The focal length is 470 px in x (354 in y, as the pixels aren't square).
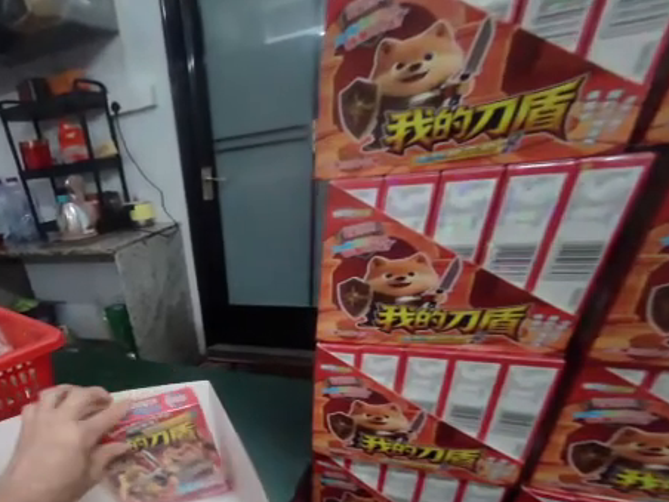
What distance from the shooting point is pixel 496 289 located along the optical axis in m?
0.373

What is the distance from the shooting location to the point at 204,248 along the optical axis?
2.043m

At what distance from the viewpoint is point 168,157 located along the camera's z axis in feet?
6.055

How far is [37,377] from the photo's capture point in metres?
0.494

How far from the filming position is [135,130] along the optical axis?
5.925ft

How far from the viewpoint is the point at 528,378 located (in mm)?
390

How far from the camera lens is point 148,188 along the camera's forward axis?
1871mm

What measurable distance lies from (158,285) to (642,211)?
162.6 cm

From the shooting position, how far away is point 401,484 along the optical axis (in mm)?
452

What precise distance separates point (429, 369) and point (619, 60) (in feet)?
0.770

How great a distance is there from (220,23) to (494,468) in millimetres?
1845

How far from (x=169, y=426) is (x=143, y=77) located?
5.876ft

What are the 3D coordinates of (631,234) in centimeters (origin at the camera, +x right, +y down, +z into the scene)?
(14.3, -0.3, 35.8)

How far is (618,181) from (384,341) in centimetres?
16.3

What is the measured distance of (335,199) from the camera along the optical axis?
364mm

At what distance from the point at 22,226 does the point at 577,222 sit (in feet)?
6.780

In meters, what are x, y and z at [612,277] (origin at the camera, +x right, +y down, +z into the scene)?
(0.144, 0.028, 0.368)

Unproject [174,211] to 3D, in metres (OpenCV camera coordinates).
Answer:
(-0.590, -0.235, 1.904)
